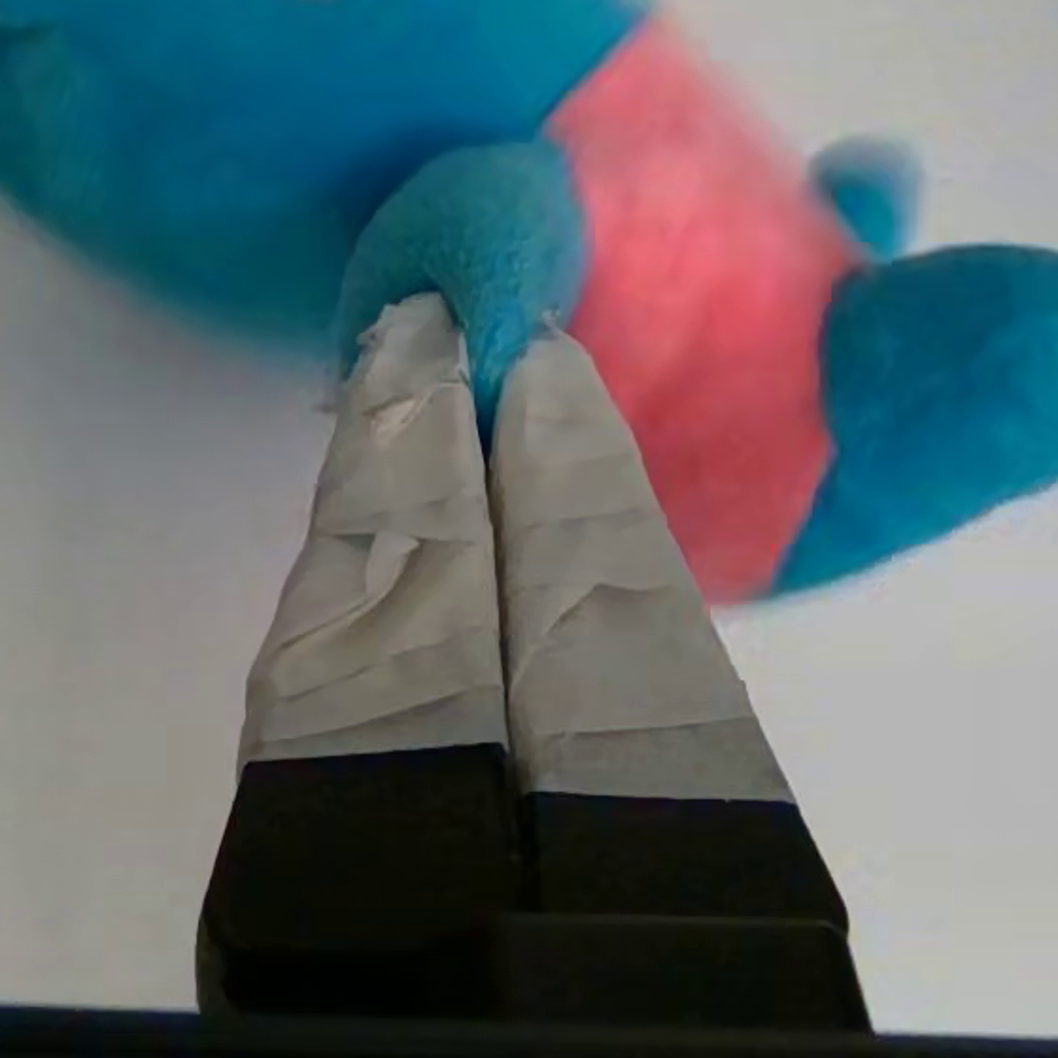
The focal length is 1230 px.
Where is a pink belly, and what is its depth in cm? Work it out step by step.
Pixel: (720, 252)
Opposite edges: (603, 66), (815, 490)
Span in the image = √((815 − 603)² + (490 − 66)²) = 474 px
Actual span ≈ 6.1 cm
Distance = focal length × actual span ÷ span in the image = 1230 × 6.1 ÷ 474 = 15.8 cm
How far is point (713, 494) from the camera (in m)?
0.158
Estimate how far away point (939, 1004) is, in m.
0.232
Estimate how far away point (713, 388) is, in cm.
15.4
